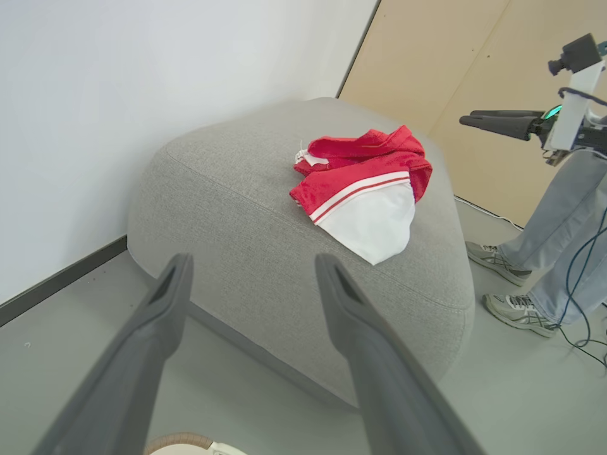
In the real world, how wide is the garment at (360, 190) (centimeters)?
around 16.6 centimeters
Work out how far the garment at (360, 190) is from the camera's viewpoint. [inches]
around 15.4 inches
